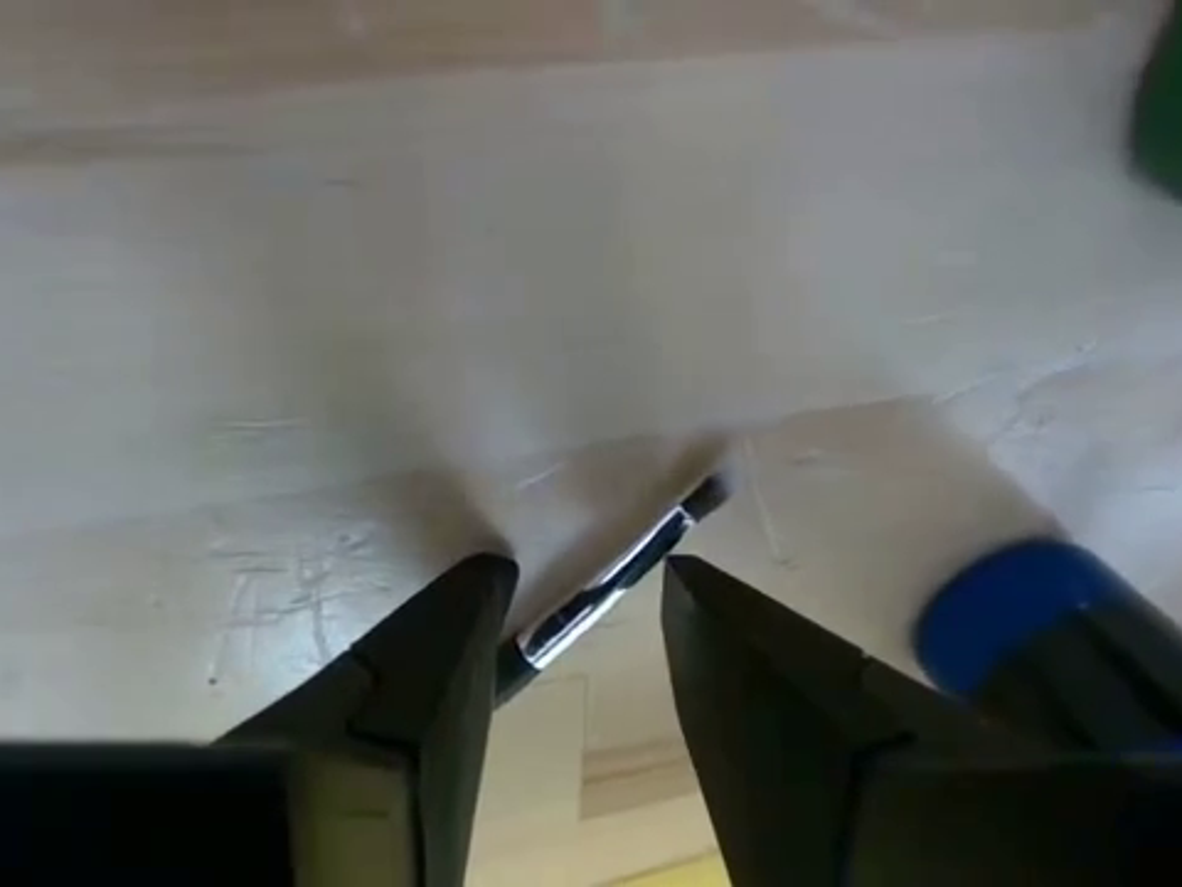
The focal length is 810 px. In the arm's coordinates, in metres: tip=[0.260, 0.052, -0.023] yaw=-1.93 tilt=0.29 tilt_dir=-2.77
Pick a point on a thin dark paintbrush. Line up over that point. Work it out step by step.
Thin dark paintbrush: pixel (621, 585)
Going straight down, the gripper lands at: (583, 585)
Error right in the image ~ 0.005 m
Error up in the image ~ 0.001 m
Image right, in the arm's axes = (cos(yaw), sin(yaw)) = (cos(-1.93), sin(-1.93)) = (-0.352, -0.936)
Image up, in the arm's axes = (-sin(yaw), cos(yaw)) = (0.936, -0.352)
Move = error right * image right + error up * image up = 0.005 * (-0.352, -0.936) + 0.001 * (0.936, -0.352) = (-0.001, -0.005) m
Goal = tip + move = (0.260, 0.052) + (-0.001, -0.005) = (0.259, 0.047) m
Distance to move = sqrt((-0.001)**2 + (-0.005)**2) = 0.005 m
Lined up already (within 0.02 m)? 0.005 < 0.02, so yes
